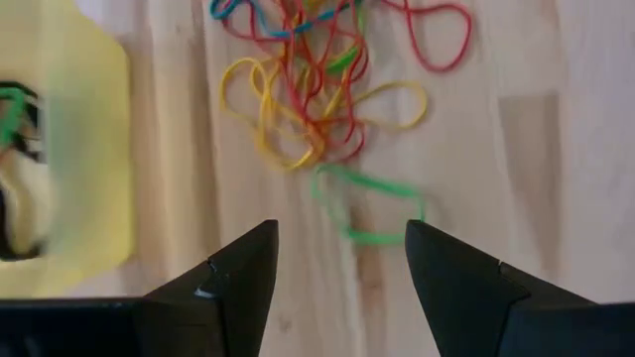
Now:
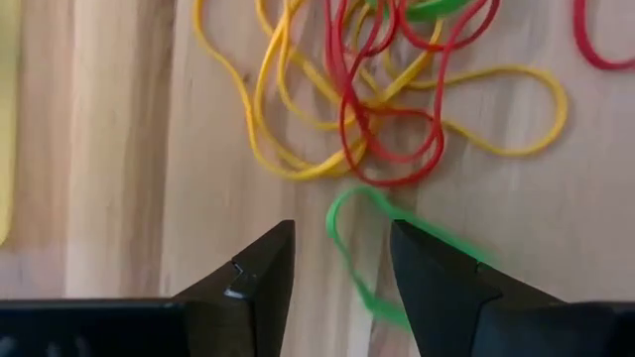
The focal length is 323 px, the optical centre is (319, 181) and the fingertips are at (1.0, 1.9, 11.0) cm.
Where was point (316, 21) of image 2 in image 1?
[283, 86]
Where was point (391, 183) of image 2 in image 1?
[343, 159]
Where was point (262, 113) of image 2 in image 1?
[265, 141]
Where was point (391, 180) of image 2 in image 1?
[343, 158]
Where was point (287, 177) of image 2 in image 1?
[285, 170]
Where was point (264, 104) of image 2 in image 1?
[266, 135]
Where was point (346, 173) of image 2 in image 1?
[316, 160]
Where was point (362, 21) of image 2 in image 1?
[307, 80]
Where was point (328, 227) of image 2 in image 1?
[314, 193]
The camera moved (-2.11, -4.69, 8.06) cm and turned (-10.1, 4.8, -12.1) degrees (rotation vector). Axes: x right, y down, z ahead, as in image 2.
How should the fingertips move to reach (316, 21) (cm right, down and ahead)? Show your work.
Same point in image 1: (283, 86)
Lens distortion: small
Without the rotation = (283, 86) rotated by (10.1, -4.8, 12.1) degrees = (281, 10)
Parallax in x = 281 - 316 = -35 px
Pixels from centre = 281 - 319 = -38 px
Depth = (focal length · move right - pixels from centre · move ahead) / parallax = (323 · (-2.11) - (-38) · 8.06) / (-35) = (-681.53 - (-306.28)) / (-35) = -375.25 / (-35) = 10.7 cm
Right of the camera = (x - centre x) · depth / focal length = (316 - 319) · 10.7 / 323 = -0.1 cm
Down from the camera = (y - centre y) · depth / focal length = (21 - 181) · 10.7 / 323 = -5.3 cm
Offset = (right, down, depth) - fingertips = (-0.1, -5.3, 10.7) - (1.0, 1.9, 11.0) = (-1.1, -7.2, -0.3) cm
Between the fingers? no
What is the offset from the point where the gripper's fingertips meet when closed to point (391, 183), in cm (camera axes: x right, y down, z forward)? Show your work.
Same point in image 1: (343, 159)
Lens distortion: small
Without the rotation = (343, 159) rotated by (10.1, -4.8, 12.1) degrees = (327, 104)
Parallax in y = 104 - 183 = -79 px
Pixels from centre = 104 - 181 = -77 px
Depth = (focal length · move down - pixels from centre · move ahead) / parallax = (323 · (-4.69) - (-77) · 8.06) / (-79) = (-1514.87 - (-620.62)) / (-79) = -894.25 / (-79) = 11.3 cm
Right of the camera = (x - centre x) · depth / focal length = (391 - 319) · 11.3 / 323 = 2.5 cm
Down from the camera = (y - centre y) · depth / focal length = (183 - 181) · 11.3 / 323 = 0.1 cm
Offset = (right, down, depth) - fingertips = (2.5, 0.1, 11.3) - (1.0, 1.9, 11.0) = (1.5, -1.8, 0.3) cm
Between the fingers? maybe
